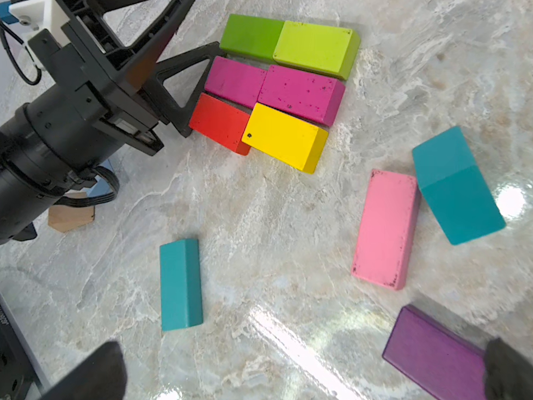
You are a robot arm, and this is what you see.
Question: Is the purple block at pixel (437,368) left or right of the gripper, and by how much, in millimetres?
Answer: 63 mm right, roughly.

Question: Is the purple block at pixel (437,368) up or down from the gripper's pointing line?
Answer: You'd move down.

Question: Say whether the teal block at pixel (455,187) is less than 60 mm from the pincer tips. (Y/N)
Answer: N

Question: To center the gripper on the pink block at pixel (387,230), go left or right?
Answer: Right.

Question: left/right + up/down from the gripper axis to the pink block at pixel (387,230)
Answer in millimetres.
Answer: Move the gripper 43 mm right and 43 mm down.

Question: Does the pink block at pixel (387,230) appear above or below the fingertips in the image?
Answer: The pink block at pixel (387,230) appears above the fingertips in the image.

